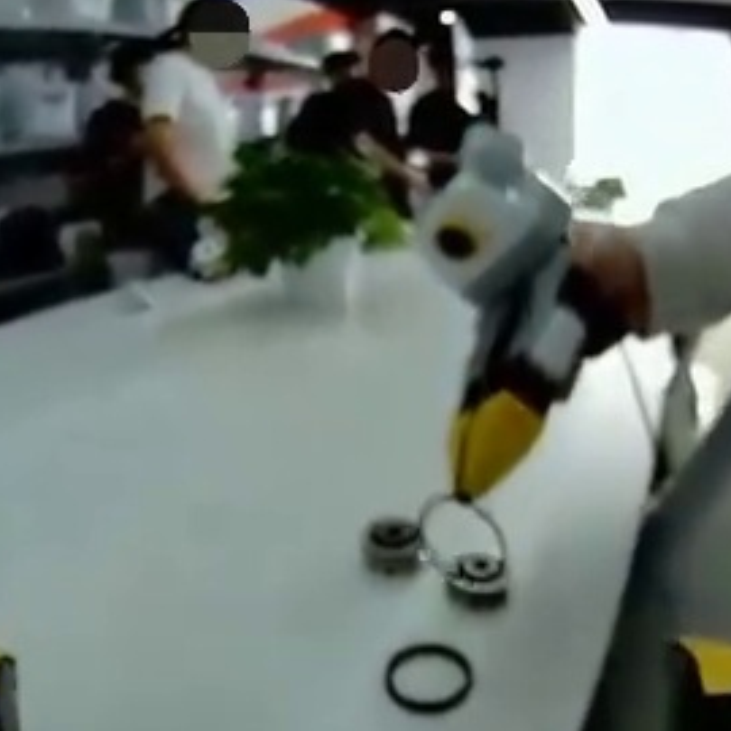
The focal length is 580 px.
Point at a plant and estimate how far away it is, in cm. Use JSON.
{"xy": [291, 201], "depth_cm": 91.0}
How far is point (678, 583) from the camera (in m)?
0.304
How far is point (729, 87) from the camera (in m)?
3.733
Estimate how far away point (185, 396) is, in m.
0.661
